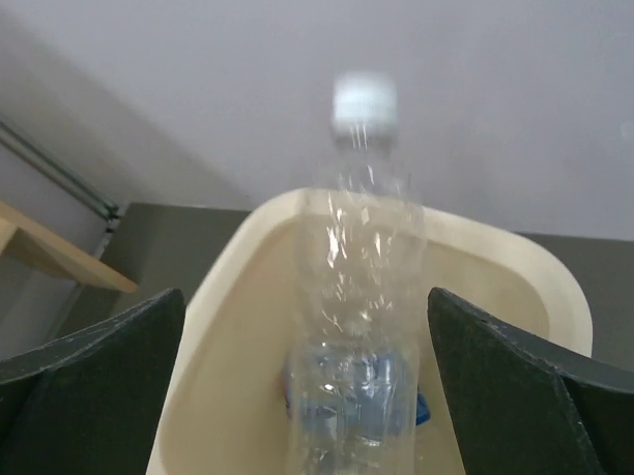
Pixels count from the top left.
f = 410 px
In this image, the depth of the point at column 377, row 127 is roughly 40.9 cm.
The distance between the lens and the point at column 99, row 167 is 65.3 cm.
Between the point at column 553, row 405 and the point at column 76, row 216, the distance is 80.9 cm.
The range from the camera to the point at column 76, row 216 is 72.3 cm.
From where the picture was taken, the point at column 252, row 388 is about 30.8 cm away.
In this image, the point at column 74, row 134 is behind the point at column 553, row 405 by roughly 51.1 cm.
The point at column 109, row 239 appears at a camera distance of 72.3 cm.
